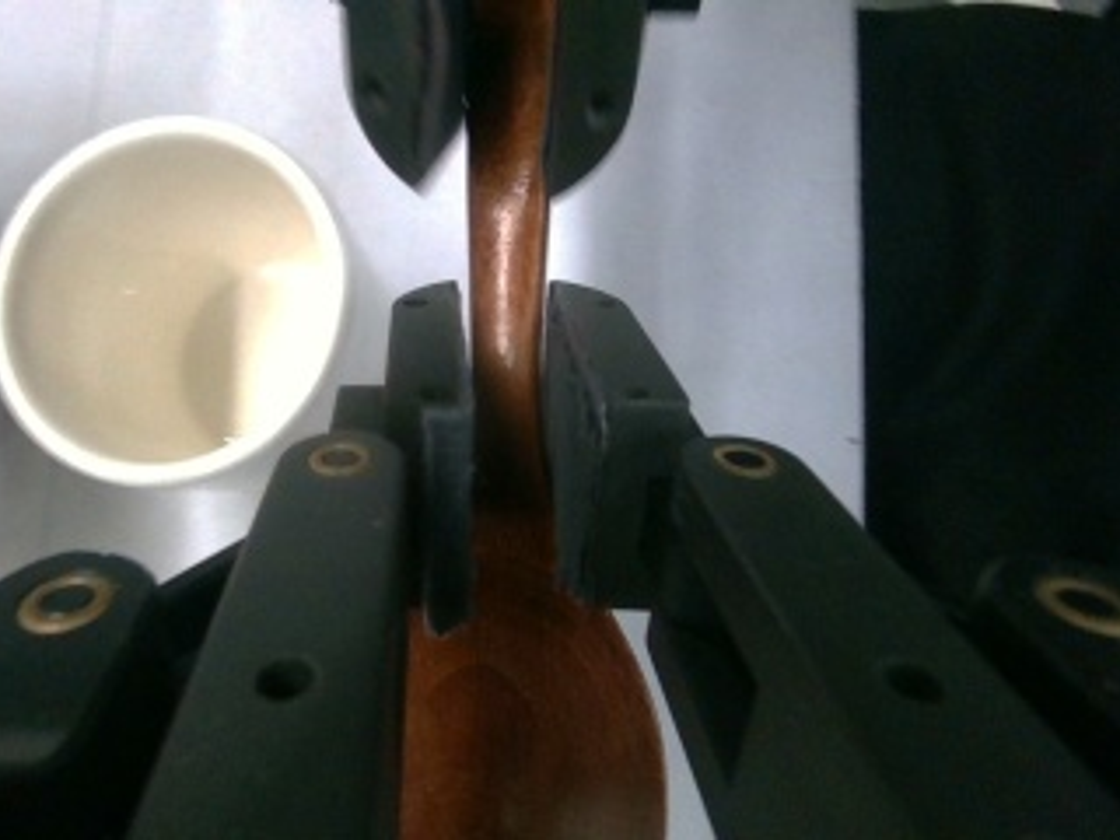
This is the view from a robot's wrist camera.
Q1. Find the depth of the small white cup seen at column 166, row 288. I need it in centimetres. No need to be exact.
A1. 17 cm

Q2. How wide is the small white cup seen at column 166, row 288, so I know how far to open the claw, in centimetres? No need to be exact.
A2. 6 cm

